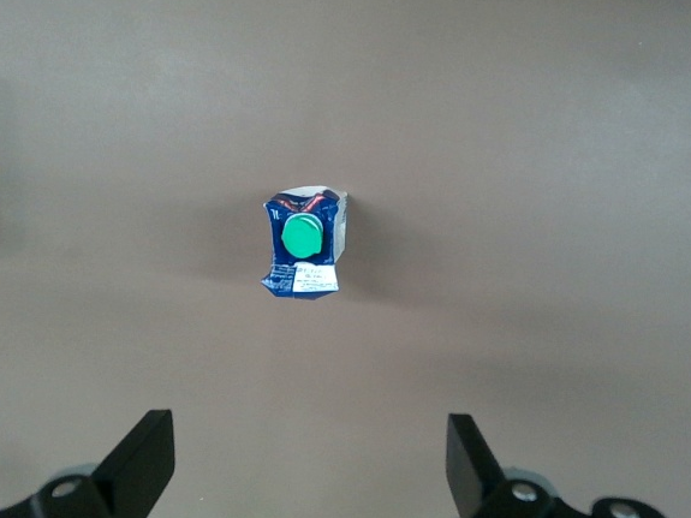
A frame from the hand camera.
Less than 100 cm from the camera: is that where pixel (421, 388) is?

Yes

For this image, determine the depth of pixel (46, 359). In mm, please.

604 mm

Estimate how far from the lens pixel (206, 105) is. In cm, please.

53.2 cm

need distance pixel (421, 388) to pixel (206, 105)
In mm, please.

432 mm

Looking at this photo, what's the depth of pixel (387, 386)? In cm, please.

59.4 cm

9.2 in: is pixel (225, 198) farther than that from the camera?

Yes

